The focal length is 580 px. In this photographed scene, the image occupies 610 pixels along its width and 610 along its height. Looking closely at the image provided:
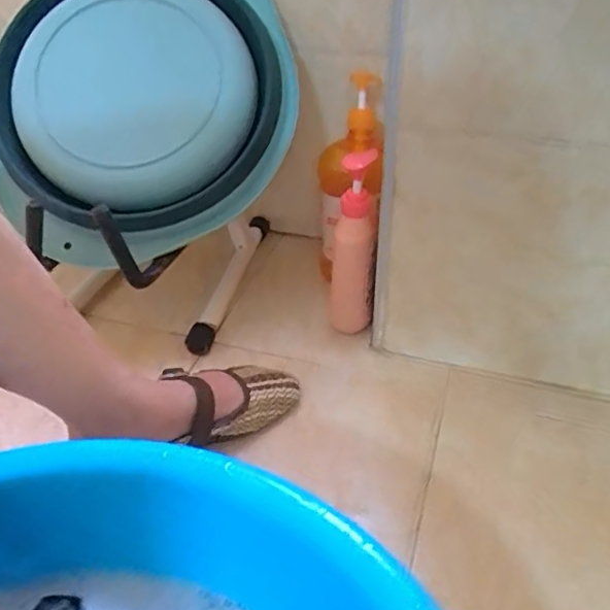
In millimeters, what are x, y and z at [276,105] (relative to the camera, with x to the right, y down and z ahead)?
(-33, -236, 679)

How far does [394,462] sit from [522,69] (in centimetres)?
40.4

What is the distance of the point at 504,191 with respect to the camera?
0.587 meters

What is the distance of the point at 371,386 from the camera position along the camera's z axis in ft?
2.231

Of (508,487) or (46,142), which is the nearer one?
(508,487)

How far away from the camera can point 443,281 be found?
65.6cm

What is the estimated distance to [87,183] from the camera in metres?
0.649

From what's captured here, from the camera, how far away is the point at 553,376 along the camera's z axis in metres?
0.657

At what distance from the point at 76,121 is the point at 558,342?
0.603 m

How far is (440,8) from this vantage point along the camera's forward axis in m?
0.472

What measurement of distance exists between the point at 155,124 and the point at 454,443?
485 mm

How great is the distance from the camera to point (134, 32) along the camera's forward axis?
2.277 feet

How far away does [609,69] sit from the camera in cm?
47.3

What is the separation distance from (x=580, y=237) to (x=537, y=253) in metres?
0.046

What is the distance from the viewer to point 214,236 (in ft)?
2.839

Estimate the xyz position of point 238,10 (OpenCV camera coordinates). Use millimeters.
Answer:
(-77, -340, 663)

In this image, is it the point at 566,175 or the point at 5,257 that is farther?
the point at 566,175

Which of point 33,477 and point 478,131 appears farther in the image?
point 478,131

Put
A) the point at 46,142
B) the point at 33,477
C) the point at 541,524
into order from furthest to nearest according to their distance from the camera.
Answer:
the point at 46,142 > the point at 541,524 > the point at 33,477

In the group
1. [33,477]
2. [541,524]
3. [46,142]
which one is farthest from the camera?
[46,142]

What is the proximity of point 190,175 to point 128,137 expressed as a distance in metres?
0.082

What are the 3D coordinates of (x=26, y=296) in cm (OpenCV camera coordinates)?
(-19.7, -0.6, 41.0)

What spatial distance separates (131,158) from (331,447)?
1.278ft
